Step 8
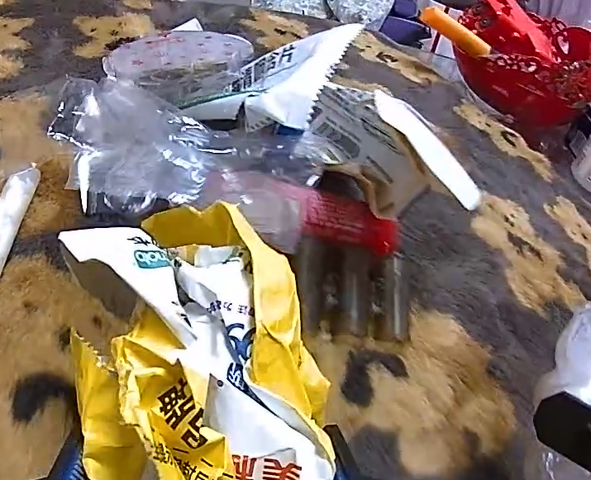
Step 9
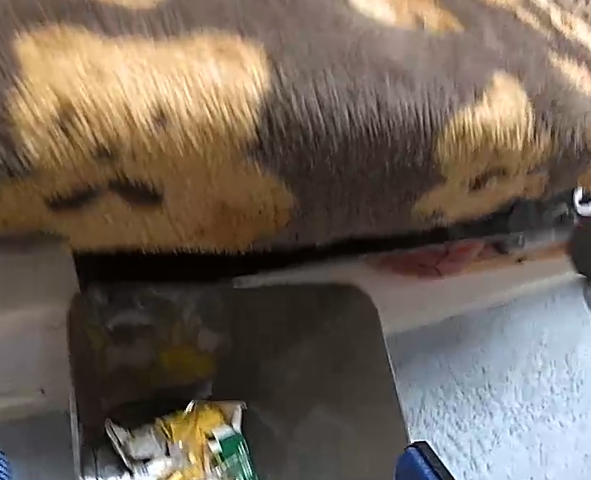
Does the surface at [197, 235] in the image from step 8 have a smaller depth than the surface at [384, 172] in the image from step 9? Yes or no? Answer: Yes.
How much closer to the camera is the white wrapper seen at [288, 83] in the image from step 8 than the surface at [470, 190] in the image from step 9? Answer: 2.9 in.
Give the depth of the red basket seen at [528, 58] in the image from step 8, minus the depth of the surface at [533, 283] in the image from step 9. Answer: -10.5 in.
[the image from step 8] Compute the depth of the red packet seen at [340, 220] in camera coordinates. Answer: 9.2 in.
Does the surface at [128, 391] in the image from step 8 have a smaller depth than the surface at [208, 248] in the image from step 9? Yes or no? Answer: Yes.
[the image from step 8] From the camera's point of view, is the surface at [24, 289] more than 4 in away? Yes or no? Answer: Yes.
